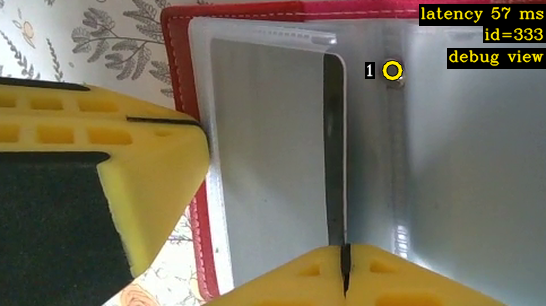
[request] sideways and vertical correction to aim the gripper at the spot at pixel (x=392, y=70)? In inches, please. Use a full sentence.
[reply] Before approaching the spot at pixel (x=392, y=70), the arm must first move 0.4 inches to the right and 1.4 inches up.
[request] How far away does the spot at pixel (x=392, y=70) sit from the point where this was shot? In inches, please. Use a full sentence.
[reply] Along the camera's viewing axis, the spot at pixel (x=392, y=70) is 3.8 inches out.
